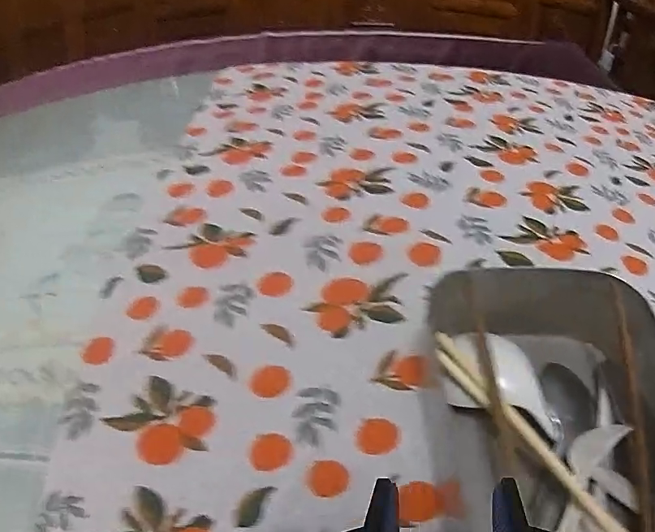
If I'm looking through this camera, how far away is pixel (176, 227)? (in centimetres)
about 37.3 centimetres
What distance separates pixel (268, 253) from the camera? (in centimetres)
about 34.2 centimetres
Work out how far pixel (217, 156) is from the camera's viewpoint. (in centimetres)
about 44.9 centimetres
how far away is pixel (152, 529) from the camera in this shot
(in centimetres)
about 20.4 centimetres
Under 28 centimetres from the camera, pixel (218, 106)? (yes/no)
no
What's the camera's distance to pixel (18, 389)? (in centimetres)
about 27.7 centimetres
